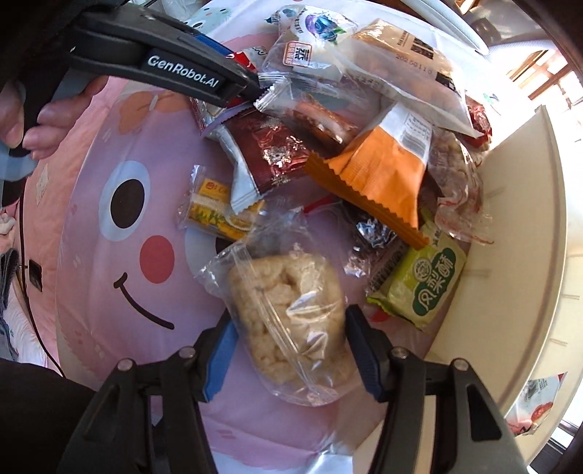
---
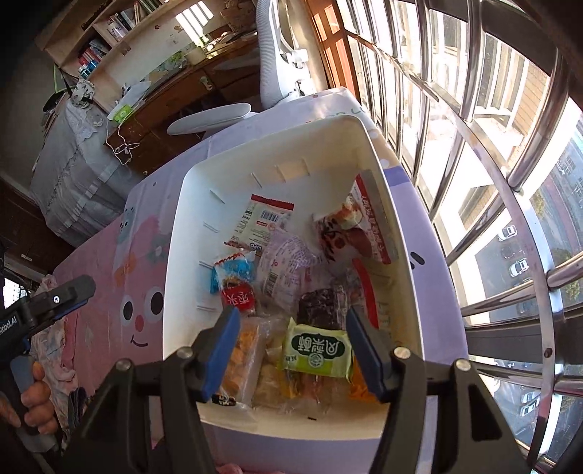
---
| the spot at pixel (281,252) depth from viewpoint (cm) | 25 |
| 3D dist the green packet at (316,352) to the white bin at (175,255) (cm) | 19 |
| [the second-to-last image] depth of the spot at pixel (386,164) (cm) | 8 |
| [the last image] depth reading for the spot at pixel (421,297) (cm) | 21 |
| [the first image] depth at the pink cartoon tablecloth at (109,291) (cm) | 14 |
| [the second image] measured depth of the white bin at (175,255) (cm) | 24 |
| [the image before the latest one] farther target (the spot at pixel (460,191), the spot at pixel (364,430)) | spot at pixel (364,430) |
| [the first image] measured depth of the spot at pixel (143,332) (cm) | 14 |
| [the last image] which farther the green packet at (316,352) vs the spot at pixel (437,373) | green packet at (316,352) |
